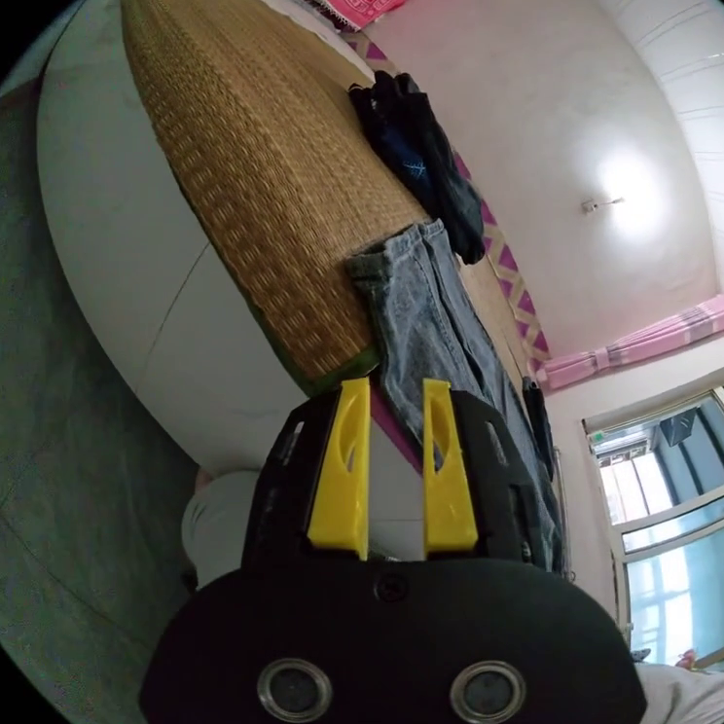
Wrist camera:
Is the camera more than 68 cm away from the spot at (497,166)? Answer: yes
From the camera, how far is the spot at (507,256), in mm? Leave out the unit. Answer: 1713
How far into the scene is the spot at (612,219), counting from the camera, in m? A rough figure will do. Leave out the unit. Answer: 1.20
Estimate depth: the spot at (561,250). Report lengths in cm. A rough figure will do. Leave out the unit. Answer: 152
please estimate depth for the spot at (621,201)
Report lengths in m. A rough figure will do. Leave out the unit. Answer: 1.10
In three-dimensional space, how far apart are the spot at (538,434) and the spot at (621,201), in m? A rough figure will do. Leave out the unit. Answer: 1.79
